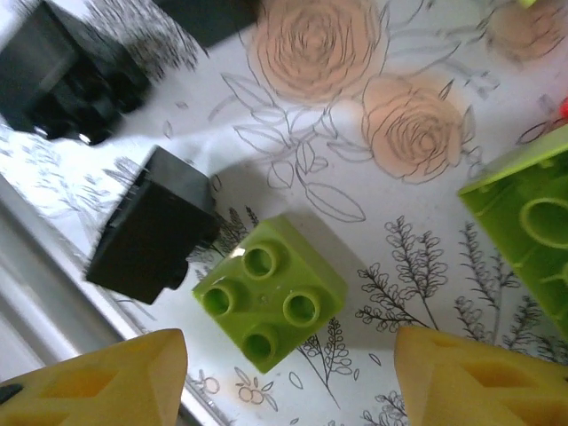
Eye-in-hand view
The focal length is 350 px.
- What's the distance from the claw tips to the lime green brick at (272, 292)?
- Around 1.5 cm to the lime green brick at (272, 292).
